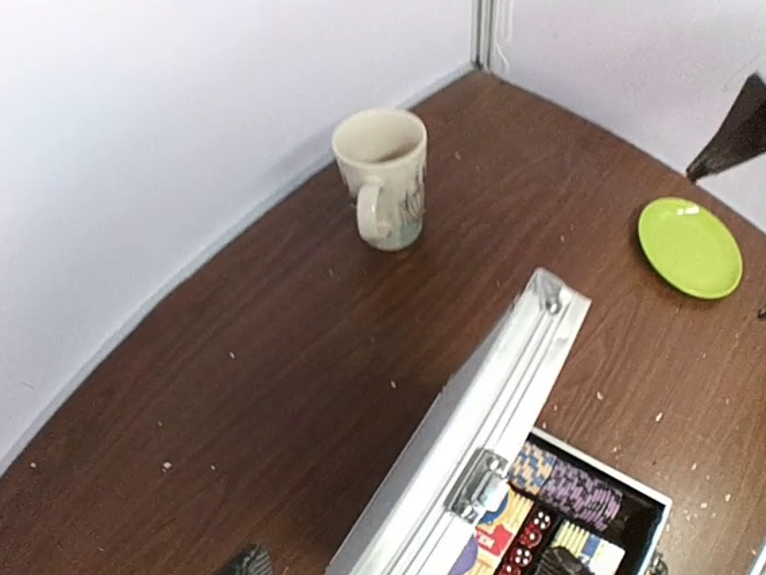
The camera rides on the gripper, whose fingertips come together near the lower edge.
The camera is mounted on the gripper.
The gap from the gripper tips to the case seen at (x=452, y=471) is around 7.9 centimeters.
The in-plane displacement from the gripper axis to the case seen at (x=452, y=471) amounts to 1.9 centimeters to the right and 3.1 centimeters down.
